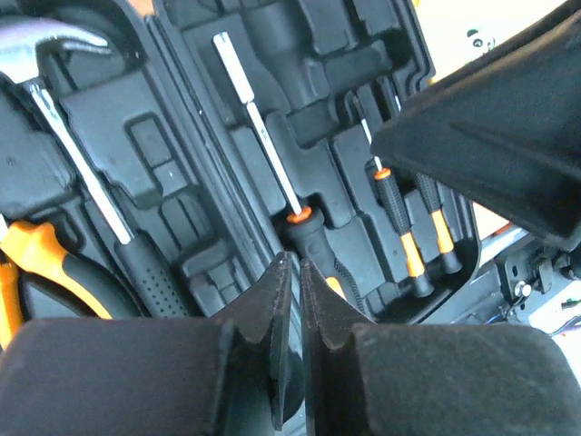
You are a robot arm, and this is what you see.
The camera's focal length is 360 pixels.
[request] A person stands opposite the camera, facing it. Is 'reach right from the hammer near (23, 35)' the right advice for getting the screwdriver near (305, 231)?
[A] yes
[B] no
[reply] [B]
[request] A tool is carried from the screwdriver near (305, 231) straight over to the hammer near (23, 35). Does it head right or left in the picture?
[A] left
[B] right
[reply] [A]
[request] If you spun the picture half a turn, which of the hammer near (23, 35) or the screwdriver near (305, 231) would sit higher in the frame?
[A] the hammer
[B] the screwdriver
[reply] [B]
